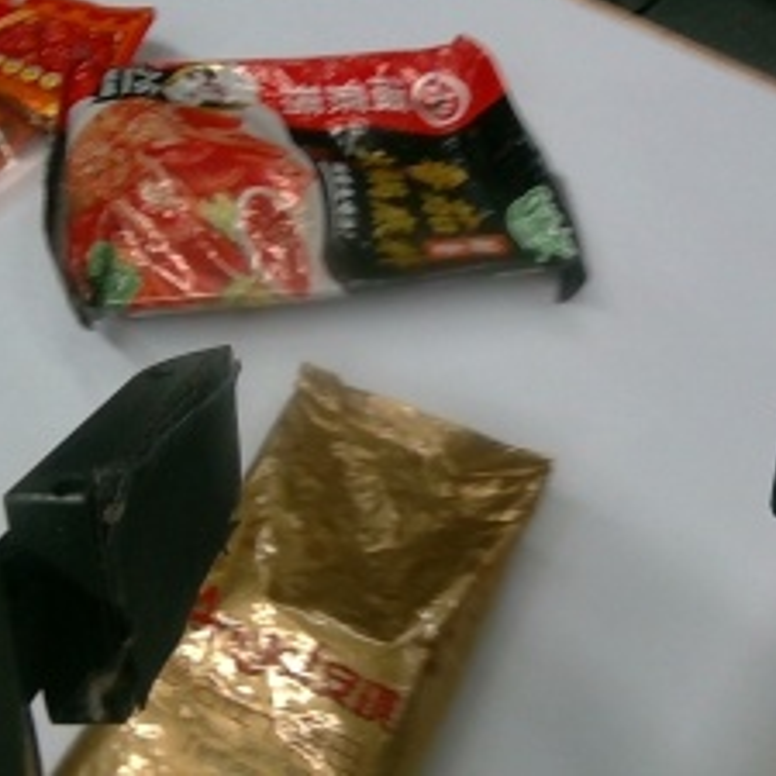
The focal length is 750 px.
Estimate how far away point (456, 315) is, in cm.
30.3
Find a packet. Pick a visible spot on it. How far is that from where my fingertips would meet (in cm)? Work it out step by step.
Where the fingertips would meet: at (492, 404), depth: about 11.2 cm
Packet: at (270, 181), depth: about 29.3 cm
Forward = object depth - fingertip depth = 29.3 - 11.2 = 18.1 cm
Right of the fingertips: about -7.2 cm
Down from the fingertips: about -7.7 cm
Distance = sqrt(forward^2 + right^2 + down^2) = sqrt(18.1^2 + (-7.2)^2 + (-7.7)^2) = 20.9 cm
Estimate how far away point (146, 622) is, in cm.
7.0
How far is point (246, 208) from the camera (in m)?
0.28
